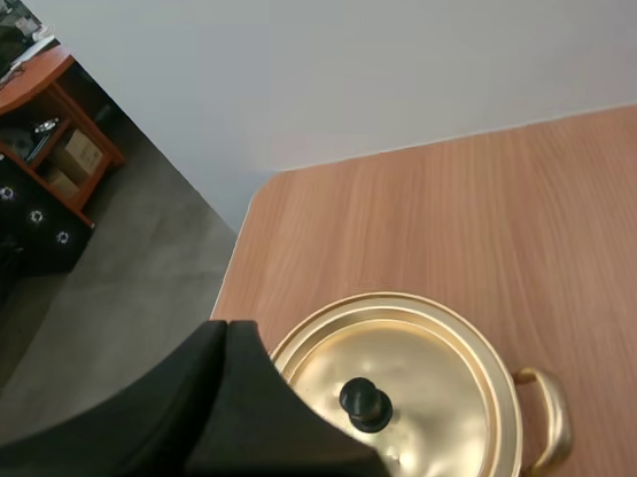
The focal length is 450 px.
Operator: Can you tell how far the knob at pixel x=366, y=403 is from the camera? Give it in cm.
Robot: 25.4
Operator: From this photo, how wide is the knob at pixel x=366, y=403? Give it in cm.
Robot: 3.5
